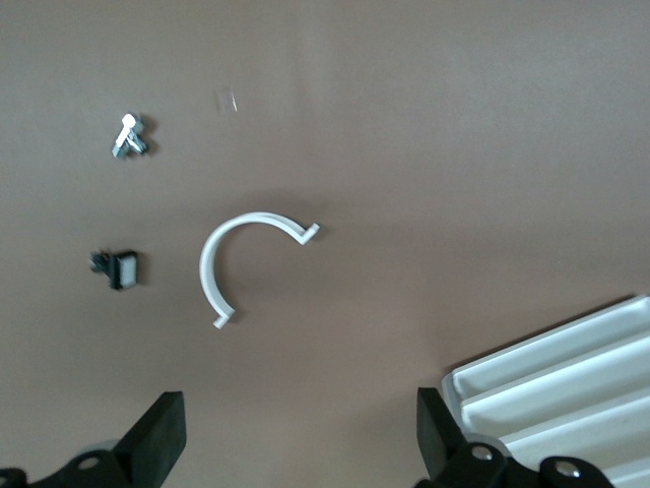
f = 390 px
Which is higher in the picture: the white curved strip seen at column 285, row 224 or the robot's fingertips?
the white curved strip seen at column 285, row 224
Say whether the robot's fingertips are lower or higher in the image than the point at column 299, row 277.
lower
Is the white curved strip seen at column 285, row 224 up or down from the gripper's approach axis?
up
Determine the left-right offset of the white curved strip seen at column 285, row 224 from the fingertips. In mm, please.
left 43 millimetres
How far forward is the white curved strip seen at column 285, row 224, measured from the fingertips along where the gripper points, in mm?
331 millimetres
